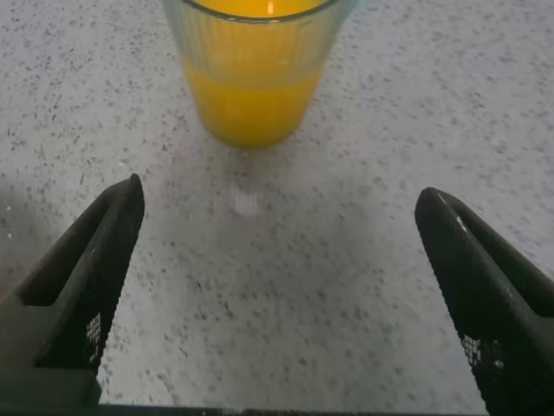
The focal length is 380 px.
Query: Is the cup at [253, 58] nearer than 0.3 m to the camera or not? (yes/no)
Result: yes
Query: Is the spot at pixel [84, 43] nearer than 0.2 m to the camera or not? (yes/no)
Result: no
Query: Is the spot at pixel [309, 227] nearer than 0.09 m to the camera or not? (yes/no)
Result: no
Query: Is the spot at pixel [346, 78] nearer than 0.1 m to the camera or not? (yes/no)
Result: no
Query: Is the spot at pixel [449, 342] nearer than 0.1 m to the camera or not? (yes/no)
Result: no
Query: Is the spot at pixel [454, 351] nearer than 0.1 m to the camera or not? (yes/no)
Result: no
